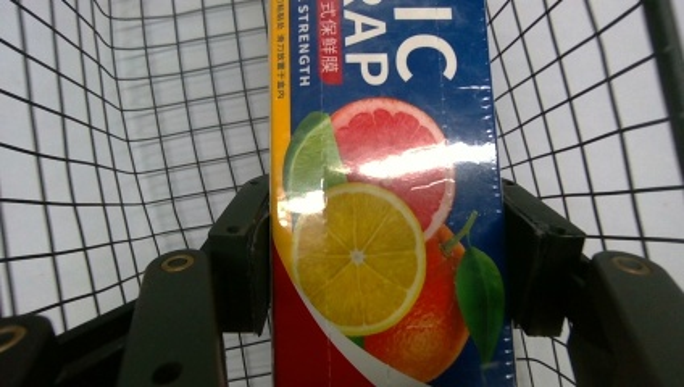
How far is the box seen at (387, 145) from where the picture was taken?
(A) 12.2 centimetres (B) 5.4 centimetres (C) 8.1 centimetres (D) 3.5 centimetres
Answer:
C
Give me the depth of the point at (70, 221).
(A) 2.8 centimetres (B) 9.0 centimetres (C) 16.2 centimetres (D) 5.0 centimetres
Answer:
C
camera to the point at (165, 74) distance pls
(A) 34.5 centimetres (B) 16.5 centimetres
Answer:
B
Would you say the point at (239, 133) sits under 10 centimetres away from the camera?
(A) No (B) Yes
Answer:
A
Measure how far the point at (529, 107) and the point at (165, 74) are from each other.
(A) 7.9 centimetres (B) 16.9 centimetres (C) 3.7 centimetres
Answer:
B
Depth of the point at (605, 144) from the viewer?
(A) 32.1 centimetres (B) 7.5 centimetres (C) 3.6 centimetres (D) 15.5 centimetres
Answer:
D
